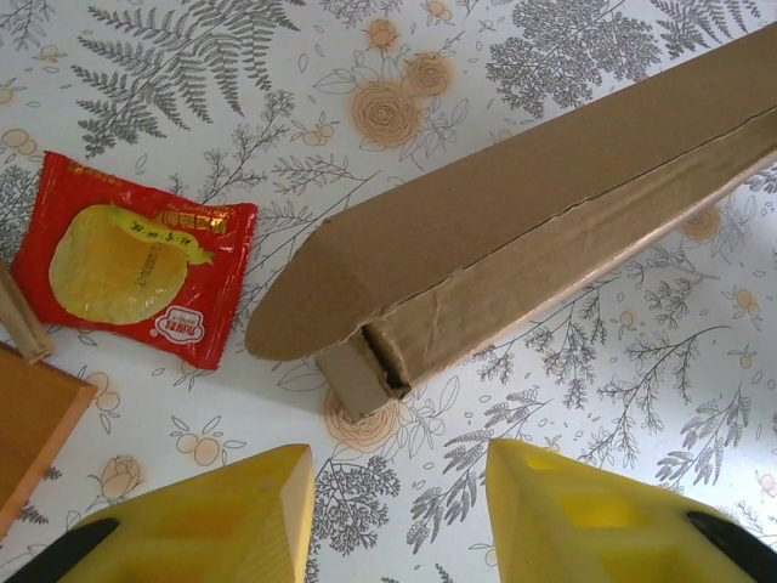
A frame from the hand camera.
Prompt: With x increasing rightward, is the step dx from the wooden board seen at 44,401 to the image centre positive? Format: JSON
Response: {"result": "yes"}

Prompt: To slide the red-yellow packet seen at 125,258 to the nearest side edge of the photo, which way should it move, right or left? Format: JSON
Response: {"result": "left"}

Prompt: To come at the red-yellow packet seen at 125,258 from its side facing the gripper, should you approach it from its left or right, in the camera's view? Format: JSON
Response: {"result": "right"}

